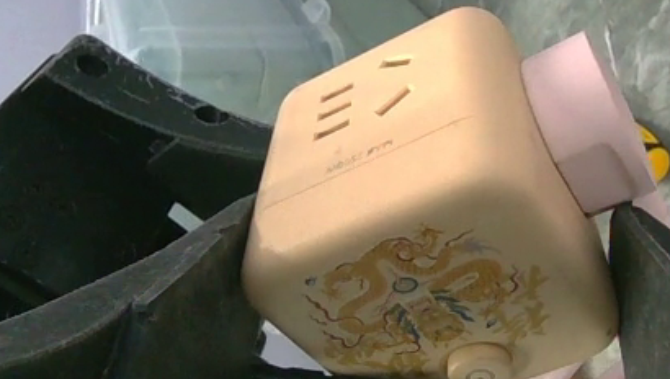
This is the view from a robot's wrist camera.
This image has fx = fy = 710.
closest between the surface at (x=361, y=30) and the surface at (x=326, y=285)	surface at (x=326, y=285)
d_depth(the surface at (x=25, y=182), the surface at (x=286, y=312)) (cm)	6
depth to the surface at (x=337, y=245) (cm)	12
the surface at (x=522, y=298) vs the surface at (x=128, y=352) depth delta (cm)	3
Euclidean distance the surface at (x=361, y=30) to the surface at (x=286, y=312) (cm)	33
